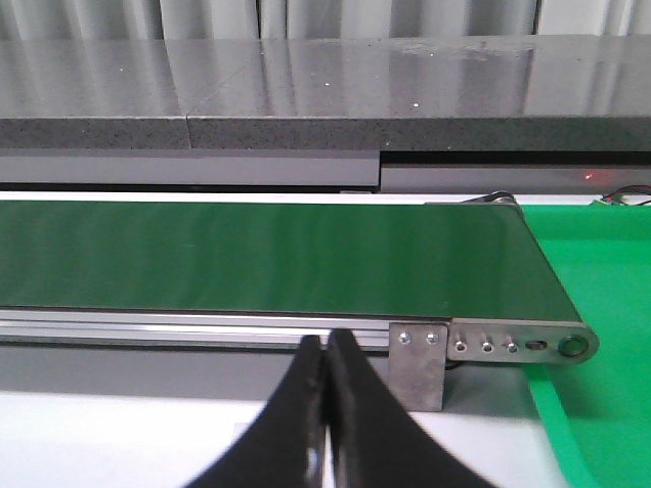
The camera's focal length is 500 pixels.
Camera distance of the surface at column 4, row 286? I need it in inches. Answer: approximately 13.1 inches
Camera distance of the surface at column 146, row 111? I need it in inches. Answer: approximately 23.3 inches
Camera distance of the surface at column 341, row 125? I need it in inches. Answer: approximately 21.7 inches
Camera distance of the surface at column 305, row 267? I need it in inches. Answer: approximately 13.4 inches
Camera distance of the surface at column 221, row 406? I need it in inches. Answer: approximately 13.0 inches
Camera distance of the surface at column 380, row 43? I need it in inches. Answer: approximately 38.0 inches
